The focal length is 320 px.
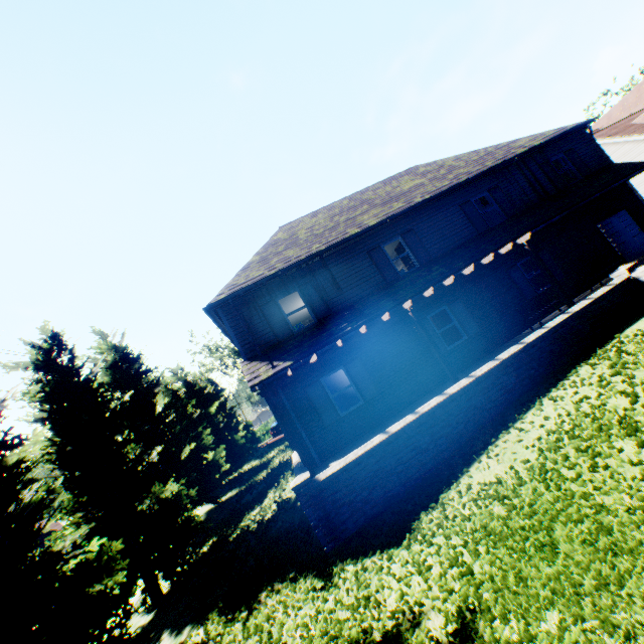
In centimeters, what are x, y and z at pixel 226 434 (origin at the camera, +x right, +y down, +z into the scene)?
(-846, 998, 2864)

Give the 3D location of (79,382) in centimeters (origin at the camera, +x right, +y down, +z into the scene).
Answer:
(-911, 229, 1212)

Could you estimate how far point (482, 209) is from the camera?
48.7 feet

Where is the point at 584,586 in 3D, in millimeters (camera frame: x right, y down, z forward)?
(2515, 2535, 3090)

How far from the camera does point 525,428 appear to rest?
6.16m

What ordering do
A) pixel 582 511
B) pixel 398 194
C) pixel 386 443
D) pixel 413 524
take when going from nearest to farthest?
pixel 582 511
pixel 413 524
pixel 386 443
pixel 398 194

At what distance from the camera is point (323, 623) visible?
5090 mm

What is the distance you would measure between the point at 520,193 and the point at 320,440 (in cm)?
1433

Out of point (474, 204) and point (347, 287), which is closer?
point (347, 287)

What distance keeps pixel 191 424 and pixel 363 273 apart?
16.9 metres

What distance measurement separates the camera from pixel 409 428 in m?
6.94

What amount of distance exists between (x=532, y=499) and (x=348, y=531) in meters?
3.47

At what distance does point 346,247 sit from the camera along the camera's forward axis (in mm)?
13422

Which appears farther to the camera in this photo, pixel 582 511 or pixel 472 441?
pixel 472 441

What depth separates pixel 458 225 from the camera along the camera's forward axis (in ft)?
46.8

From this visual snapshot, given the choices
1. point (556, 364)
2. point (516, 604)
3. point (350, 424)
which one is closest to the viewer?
point (516, 604)

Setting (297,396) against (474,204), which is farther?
(474,204)

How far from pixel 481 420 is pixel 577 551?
3883 mm

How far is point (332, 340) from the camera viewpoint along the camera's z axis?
1112 cm

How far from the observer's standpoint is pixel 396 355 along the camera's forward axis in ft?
41.1

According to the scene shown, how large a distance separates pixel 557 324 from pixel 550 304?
599 cm

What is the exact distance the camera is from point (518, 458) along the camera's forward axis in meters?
5.48

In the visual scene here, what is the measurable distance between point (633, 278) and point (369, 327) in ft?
23.5
